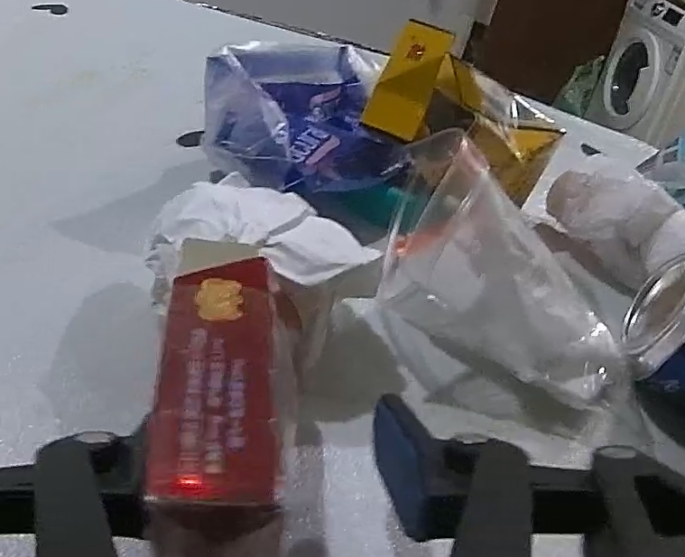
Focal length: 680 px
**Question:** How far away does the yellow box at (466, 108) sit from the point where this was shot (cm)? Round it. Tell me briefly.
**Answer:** About 30 centimeters.

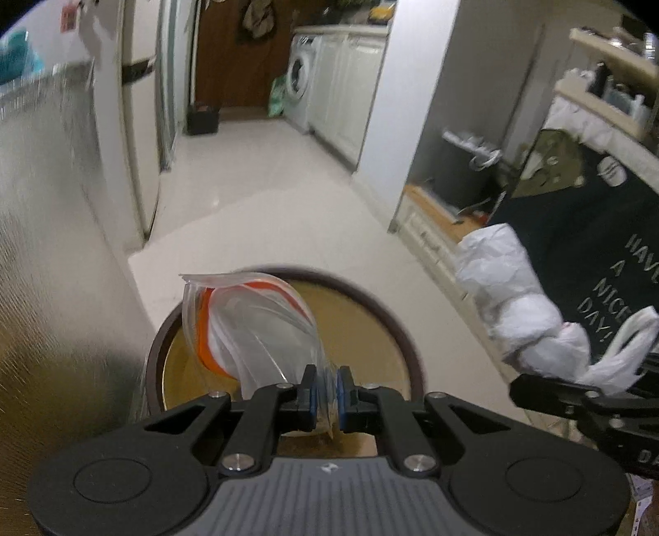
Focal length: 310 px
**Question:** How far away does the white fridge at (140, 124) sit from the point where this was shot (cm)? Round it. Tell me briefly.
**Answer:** About 85 centimeters.

